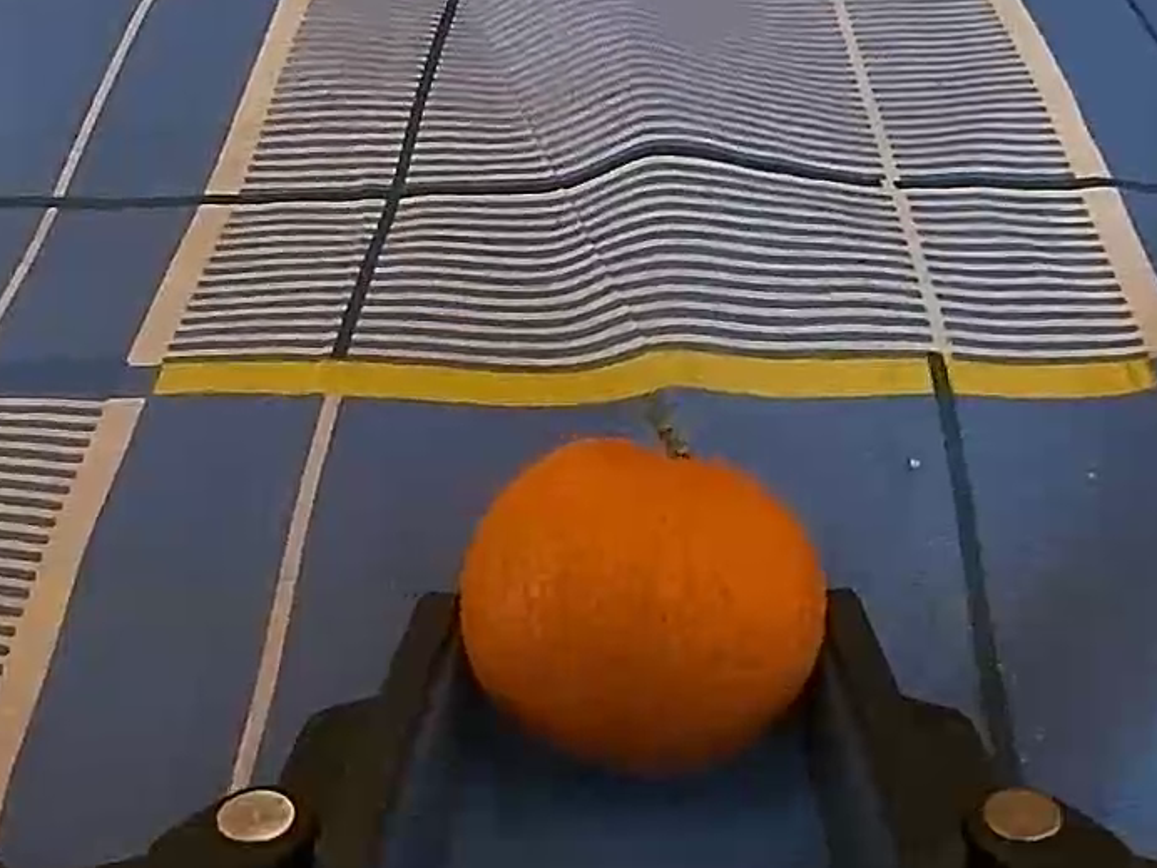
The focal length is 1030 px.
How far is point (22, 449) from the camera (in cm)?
15.0
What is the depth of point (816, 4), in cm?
22.5
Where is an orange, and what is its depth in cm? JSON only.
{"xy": [642, 601], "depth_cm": 10.2}
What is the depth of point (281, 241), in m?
0.183
